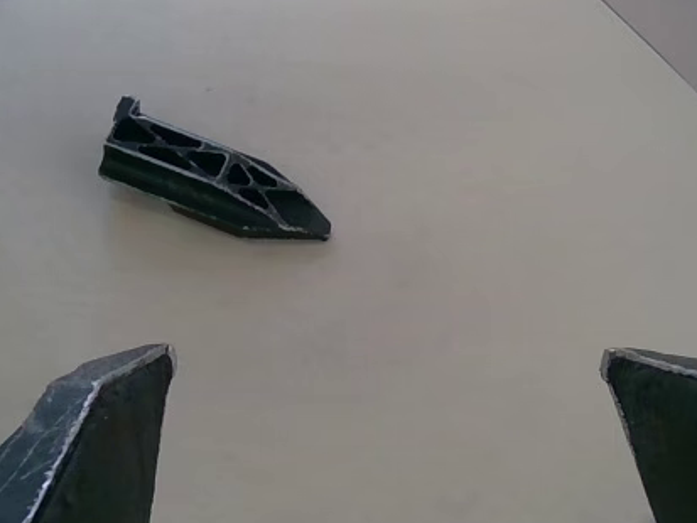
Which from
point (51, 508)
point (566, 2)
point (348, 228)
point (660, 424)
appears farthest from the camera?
point (566, 2)

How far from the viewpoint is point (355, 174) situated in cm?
24.7

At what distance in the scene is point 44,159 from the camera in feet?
0.704

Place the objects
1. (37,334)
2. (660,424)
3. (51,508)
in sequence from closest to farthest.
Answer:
(51,508) → (660,424) → (37,334)

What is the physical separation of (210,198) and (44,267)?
0.175 feet

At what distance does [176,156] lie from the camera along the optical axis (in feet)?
0.694

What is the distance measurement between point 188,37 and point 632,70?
22.7 cm

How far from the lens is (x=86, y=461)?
68 millimetres

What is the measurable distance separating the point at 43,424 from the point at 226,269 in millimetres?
140

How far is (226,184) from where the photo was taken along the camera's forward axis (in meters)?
0.212

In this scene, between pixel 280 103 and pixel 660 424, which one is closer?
pixel 660 424

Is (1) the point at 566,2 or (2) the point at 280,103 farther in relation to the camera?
(1) the point at 566,2

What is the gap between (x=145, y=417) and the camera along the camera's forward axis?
0.291ft

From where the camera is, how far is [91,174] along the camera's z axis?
0.708 feet

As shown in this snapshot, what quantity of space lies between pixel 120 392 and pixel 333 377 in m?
0.118

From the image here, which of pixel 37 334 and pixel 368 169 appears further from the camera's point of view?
pixel 368 169

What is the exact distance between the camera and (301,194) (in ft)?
0.728

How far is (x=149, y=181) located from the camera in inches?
8.22

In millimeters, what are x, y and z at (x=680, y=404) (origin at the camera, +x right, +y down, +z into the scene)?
(42, 18, 82)

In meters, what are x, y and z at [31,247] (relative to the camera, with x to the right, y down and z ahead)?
(-0.093, -0.004, 0.195)

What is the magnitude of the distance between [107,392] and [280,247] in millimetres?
144

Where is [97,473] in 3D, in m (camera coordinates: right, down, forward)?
(-0.027, 0.023, 0.070)

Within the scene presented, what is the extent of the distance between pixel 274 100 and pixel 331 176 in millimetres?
42
